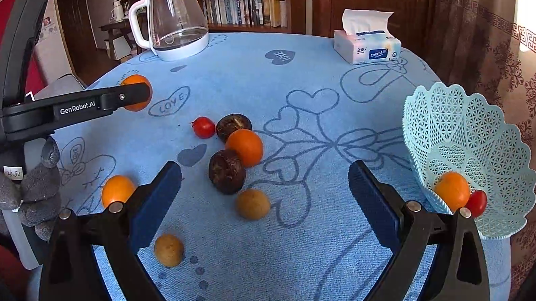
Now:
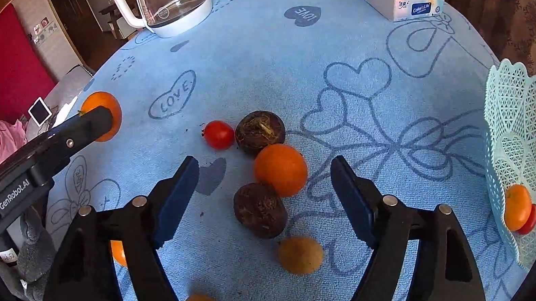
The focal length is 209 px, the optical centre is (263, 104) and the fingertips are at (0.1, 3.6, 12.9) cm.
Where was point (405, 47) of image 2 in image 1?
[356, 82]
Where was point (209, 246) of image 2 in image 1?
[184, 201]
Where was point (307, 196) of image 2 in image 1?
[263, 170]
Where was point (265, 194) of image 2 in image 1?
[232, 155]
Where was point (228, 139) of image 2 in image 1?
[210, 130]
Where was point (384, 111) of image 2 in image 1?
[327, 122]
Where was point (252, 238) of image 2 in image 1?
[218, 194]
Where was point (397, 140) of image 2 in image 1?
[335, 140]
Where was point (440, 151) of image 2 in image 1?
[372, 150]
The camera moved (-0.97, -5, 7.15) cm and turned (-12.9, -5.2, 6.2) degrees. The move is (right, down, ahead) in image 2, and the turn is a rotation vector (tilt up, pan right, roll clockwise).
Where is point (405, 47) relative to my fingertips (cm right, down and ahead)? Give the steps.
Match in image 1: (356, 82)
Lens distortion: too large to triangulate
Depth ≈ 21.6 cm
Right of the camera ≈ 18.3 cm
Down from the camera ≈ -7.4 cm
Offset = (right, down, depth) - fingertips = (18.3, -7.4, 21.6) - (0.1, 3.6, 12.9) = (18.2, -11.0, 8.7) cm
Between the fingers? no
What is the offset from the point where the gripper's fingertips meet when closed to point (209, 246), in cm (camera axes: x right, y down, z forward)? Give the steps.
Match in image 1: (184, 201)
Lens distortion: too large to triangulate
Depth ≈ 12.8 cm
Right of the camera ≈ -4.1 cm
Down from the camera ≈ 10.8 cm
Offset = (right, down, depth) - fingertips = (-4.1, 10.8, 12.8) - (0.1, 3.6, 12.9) = (-4.2, 7.2, -0.1) cm
Between the fingers? no
